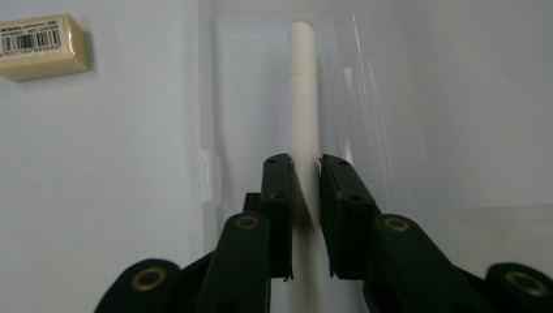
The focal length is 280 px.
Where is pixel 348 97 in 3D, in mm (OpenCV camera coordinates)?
(37, -30, 144)

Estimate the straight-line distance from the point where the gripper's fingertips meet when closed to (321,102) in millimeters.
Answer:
47

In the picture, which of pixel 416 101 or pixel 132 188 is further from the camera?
pixel 416 101

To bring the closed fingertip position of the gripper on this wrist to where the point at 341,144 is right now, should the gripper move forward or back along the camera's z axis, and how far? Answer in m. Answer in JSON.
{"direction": "forward", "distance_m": 0.026}

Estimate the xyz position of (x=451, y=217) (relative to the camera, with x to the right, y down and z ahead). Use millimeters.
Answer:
(85, 29, 136)

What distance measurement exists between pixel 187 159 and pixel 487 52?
0.171m

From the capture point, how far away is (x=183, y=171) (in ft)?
0.424

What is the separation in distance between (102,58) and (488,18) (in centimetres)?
21.0

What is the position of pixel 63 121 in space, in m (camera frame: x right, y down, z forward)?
(-0.098, -0.016, 0.129)

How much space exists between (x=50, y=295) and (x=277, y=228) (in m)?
0.108

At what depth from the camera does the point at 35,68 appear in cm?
12.4

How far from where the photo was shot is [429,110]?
0.480 feet

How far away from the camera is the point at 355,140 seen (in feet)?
0.457

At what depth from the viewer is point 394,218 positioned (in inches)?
2.75

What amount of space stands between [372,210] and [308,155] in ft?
0.101

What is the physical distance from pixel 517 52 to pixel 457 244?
0.376ft

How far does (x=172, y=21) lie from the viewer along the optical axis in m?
0.144

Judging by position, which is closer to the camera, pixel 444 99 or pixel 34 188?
pixel 34 188

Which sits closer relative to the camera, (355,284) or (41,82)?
(355,284)

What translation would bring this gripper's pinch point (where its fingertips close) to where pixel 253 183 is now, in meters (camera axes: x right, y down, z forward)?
(-0.019, 0.006, 0.018)

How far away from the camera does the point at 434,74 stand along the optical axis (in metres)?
0.151

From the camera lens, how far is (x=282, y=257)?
0.074 m

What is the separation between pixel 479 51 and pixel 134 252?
0.666 feet

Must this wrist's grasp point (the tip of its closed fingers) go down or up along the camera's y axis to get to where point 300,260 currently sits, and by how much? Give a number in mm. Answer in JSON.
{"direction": "down", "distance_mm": 25}

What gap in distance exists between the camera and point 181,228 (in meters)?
0.124
